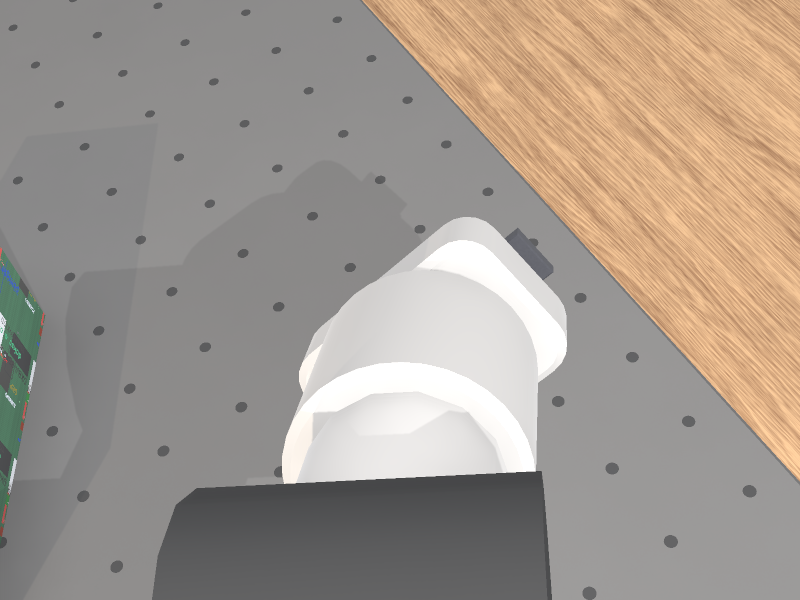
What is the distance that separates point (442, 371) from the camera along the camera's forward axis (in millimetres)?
331

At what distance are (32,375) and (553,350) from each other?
305 millimetres

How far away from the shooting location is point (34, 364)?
0.606m

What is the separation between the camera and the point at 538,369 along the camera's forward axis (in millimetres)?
405

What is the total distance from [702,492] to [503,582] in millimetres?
298

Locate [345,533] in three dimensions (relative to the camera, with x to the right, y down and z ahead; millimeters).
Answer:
(-11, 49, 259)

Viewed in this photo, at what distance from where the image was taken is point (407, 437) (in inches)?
12.17

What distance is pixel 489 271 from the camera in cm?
39.3

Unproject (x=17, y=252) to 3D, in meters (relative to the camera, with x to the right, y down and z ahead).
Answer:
(-0.202, -0.025, 0.653)

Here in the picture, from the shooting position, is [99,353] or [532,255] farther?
[99,353]

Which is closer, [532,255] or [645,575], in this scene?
[532,255]

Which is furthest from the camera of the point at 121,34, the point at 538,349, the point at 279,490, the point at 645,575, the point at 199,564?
the point at 121,34

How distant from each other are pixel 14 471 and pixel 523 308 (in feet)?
0.954

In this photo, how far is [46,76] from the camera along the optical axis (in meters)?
0.729

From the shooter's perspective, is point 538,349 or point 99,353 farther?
point 99,353

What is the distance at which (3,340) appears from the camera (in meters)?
0.573

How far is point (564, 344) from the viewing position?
40.3 cm

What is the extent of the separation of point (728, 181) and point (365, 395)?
3.800ft

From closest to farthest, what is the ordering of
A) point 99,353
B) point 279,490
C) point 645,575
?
point 279,490, point 645,575, point 99,353

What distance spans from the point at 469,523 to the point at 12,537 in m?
0.358

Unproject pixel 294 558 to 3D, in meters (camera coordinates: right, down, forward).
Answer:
(-0.022, 0.053, 0.255)

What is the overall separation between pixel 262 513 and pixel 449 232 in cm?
15.9

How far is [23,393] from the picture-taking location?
1.937 feet
